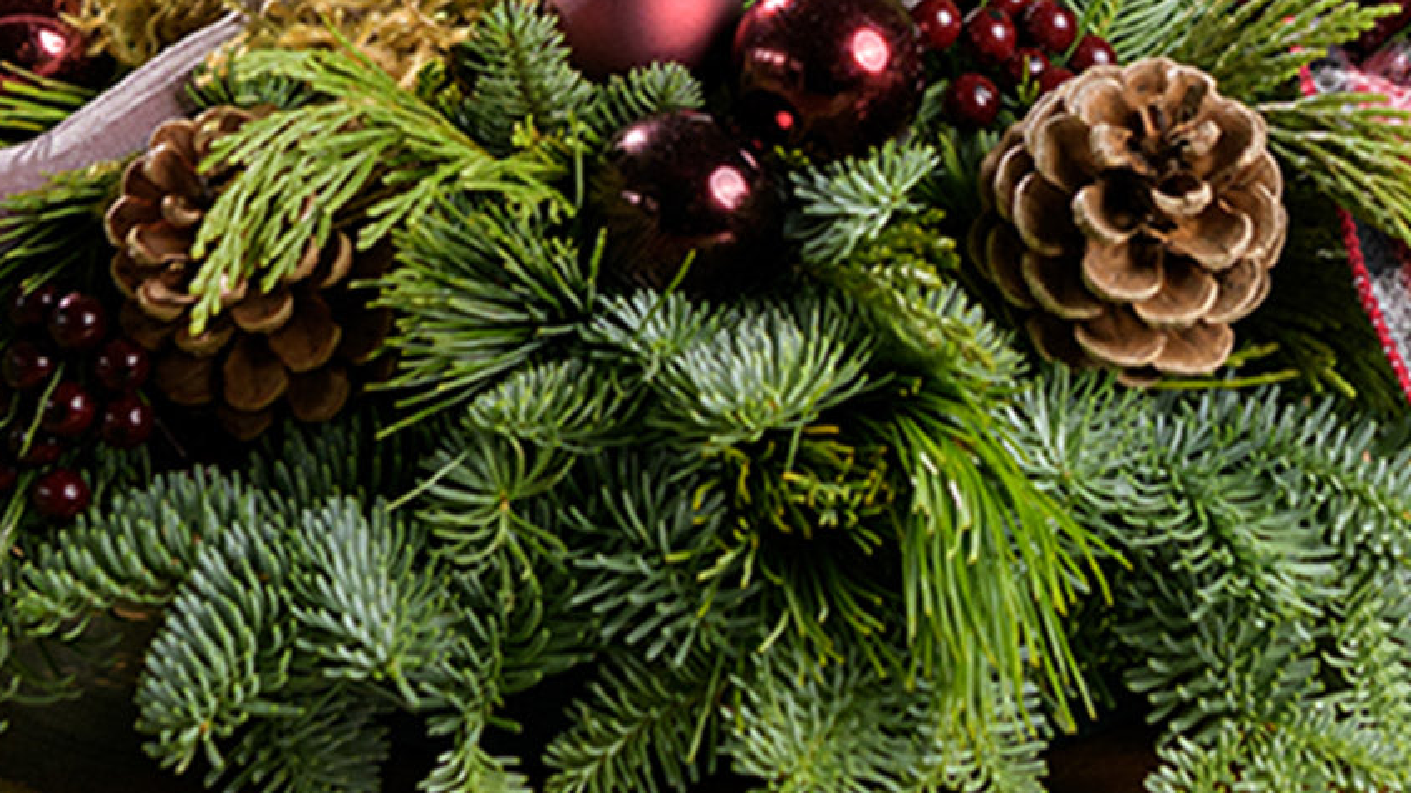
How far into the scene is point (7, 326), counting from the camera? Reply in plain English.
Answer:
The z-distance from the camera to point (7, 326) is 65.9 cm.
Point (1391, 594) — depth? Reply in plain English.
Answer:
From the lens, point (1391, 594) is about 64.5 cm away.
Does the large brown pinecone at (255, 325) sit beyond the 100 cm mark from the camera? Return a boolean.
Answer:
False
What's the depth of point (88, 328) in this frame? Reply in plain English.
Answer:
Relative to the camera, point (88, 328) sits at a depth of 63.7 cm.
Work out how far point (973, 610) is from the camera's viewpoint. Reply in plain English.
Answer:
From the viewpoint of this photo, point (973, 610) is 60.6 cm away.
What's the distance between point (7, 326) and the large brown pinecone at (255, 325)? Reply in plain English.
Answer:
The distance from point (7, 326) to the large brown pinecone at (255, 325) is 5.3 cm.
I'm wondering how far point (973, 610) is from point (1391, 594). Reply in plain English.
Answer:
Straight-line distance, point (1391, 594) to point (973, 610): 8.6 cm.
